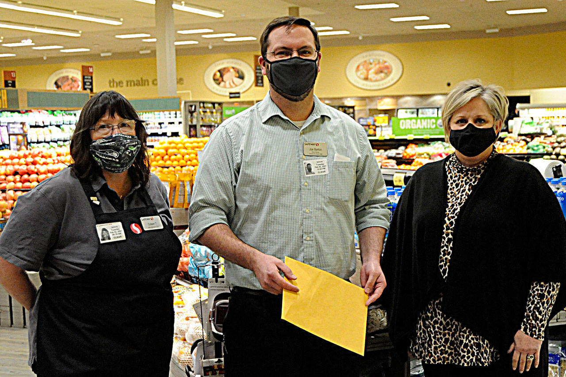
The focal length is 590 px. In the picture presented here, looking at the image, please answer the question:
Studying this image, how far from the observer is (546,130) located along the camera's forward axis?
30.6ft

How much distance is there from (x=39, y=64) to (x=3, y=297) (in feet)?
65.0

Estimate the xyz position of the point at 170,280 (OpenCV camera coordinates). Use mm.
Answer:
(-437, 358, 2293)

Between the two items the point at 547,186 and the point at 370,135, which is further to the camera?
the point at 370,135

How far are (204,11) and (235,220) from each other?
1293 centimetres

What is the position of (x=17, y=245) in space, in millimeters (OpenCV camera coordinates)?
(-906, 193, 2020)

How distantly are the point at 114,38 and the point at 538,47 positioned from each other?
12.7 m

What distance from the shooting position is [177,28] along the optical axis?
663 inches

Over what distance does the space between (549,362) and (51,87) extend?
2313 cm

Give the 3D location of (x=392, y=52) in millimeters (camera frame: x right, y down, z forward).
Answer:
(3497, -4320, 18844)

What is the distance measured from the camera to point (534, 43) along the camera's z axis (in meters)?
17.0

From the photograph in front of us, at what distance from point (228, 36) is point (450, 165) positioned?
55.8ft

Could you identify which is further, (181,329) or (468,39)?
(468,39)

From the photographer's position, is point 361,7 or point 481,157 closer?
point 481,157

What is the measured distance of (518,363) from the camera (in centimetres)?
211

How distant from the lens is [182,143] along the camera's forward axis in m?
9.55

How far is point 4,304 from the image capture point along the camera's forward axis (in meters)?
5.78

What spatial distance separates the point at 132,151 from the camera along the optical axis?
2193 millimetres

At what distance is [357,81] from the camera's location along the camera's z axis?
765 inches

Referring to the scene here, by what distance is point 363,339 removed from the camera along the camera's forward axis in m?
1.95

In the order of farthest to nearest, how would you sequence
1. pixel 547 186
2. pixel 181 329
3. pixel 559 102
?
pixel 559 102 → pixel 181 329 → pixel 547 186

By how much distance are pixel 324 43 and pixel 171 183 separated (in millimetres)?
15000

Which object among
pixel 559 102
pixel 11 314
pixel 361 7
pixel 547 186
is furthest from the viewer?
pixel 559 102
